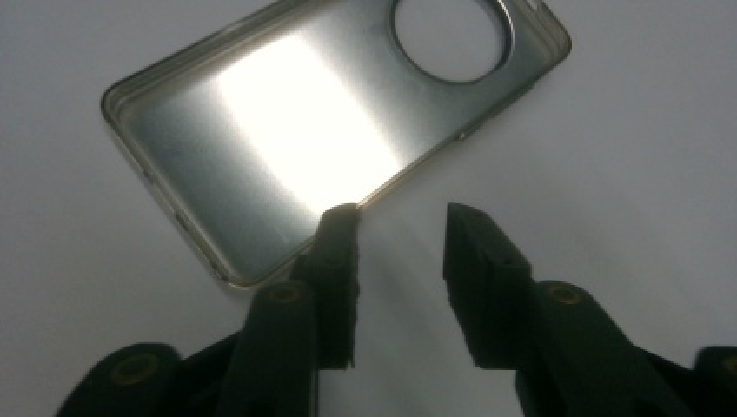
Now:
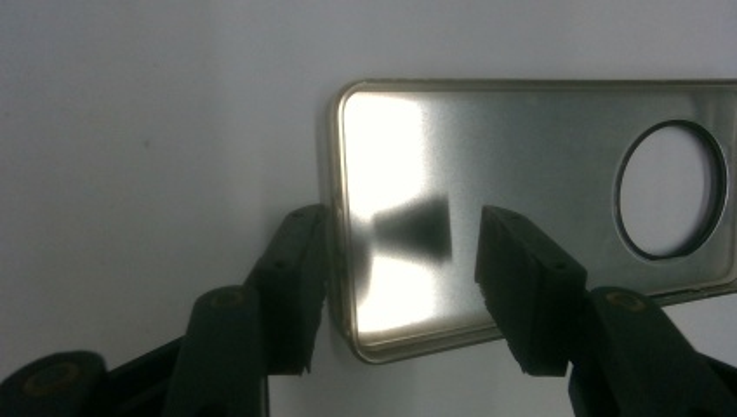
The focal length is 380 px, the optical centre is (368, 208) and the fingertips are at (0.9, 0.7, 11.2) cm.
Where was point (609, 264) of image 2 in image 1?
[438, 107]
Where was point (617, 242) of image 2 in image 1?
[433, 87]
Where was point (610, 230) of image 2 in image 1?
[419, 81]
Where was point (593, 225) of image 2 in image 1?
[401, 85]
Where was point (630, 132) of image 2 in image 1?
[377, 8]
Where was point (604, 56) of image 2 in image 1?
out of view
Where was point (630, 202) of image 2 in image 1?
[425, 55]
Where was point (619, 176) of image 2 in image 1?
[395, 39]
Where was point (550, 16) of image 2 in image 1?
out of view
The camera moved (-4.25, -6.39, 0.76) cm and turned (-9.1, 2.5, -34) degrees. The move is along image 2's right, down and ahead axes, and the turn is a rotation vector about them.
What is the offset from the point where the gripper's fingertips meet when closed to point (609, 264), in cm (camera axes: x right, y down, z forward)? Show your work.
In image 1: (438, 107)
Lens distortion: small
Corrected for the turn = (438, 107) rotated by (9.1, -2.5, 34) degrees = (488, 99)
Shift in y = 99 − 264 = -165 px
Pixels from centre = 99 − 208 = -109 px
Depth = (focal length × move down − pixels from centre × move ahead) ÷ shift = (380 × (-6.39) − (-109) × 0.76) ÷ (-165) = (-2428.2 − (-82.84)) ÷ (-165) = -2345.36 ÷ (-165) = 14.2 cm
Right of the camera = (x − centre x) × depth ÷ focal length = (609 − 368) × 14.2 ÷ 380 = 9.0 cm
Down from the camera = (y − centre y) × depth ÷ focal length = (264 − 208) × 14.2 ÷ 380 = 2.1 cm
Offset = (right, down, depth) − fingertips = (9.0, 2.1, 14.2) − (0.9, 0.7, 11.2) = (8.1, 1.4, 3.0) cm
Between the fingers? no
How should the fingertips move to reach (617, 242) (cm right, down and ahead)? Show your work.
In image 1: (433, 87)
Lens distortion: small
Corrected for the turn = (433, 87) rotated by (9.1, -2.5, 34) degrees = (497, 78)
Shift in y = 78 − 242 = -164 px
Pixels from centre = 78 − 208 = -130 px
Depth = (focal length × move down − pixels from centre × move ahead) ÷ shift = (380 × (-6.39) − (-130) × 0.76) ÷ (-164) = (-2428.2 − (-98.8)) ÷ (-164) = -2329.4 ÷ (-164) = 14.2 cm
Right of the camera = (x − centre x) × depth ÷ focal length = (617 − 368) × 14.2 ÷ 380 = 9.3 cm
Down from the camera = (y − centre y) × depth ÷ focal length = (242 − 208) × 14.2 ÷ 380 = 1.3 cm
Offset = (right, down, depth) − fingertips = (9.3, 1.3, 14.2) − (0.9, 0.7, 11.2) = (8.4, 0.6, 3.0) cm
Between the fingers? no
